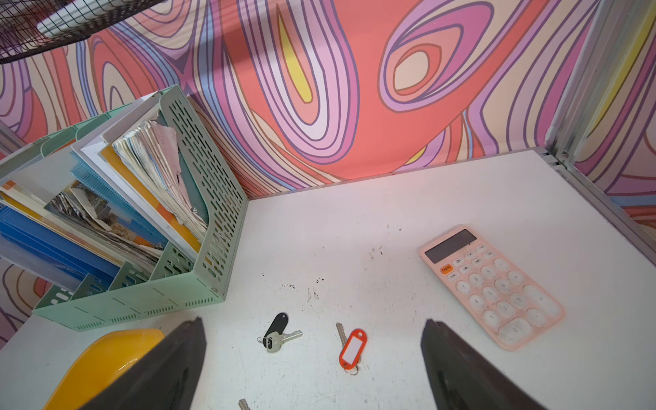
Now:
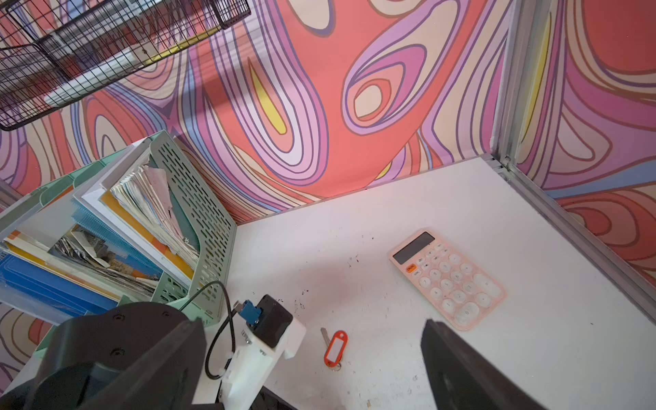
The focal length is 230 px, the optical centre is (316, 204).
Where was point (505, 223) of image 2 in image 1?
[564, 229]
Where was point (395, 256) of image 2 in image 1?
[427, 253]
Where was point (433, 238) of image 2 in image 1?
[474, 237]
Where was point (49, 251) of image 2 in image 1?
[46, 207]
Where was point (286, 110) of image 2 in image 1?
[314, 75]
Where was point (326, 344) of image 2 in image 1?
[342, 342]
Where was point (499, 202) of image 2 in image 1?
[556, 204]
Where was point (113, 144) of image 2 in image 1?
[122, 97]
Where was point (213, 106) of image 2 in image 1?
[232, 62]
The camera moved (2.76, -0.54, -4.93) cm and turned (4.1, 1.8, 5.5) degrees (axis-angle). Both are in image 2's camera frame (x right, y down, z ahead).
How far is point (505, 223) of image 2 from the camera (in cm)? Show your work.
Match in image 1: (564, 229)
Lens distortion: small
With the camera's turn undone = (564, 229) rotated by (-4.1, -1.8, -5.5) degrees = (552, 222)
Disparity in x = 552 - 505 = 47 px
Pixels from centre = 552 - 316 = 236 px
Depth = (focal length * move right - pixels from centre * move ahead) / disparity = (230 * 2.76 - 236 * (-4.93)) / 47 = (634.8 - (-1163.48)) / 47 = 1798.28 / 47 = 38.3 cm
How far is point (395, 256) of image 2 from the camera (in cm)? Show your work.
Match in image 1: (427, 253)
Lens distortion: small
With the camera's turn undone = (427, 253) rotated by (-4.1, -1.8, -5.5) degrees = (425, 259)
Disparity in x = 425 - 395 = 30 px
Pixels from centre = 425 - 316 = 109 px
Depth = (focal length * move right - pixels from centre * move ahead) / disparity = (230 * 2.76 - 109 * (-4.93)) / 30 = (634.8 - (-537.37)) / 30 = 1172.17 / 30 = 39.1 cm
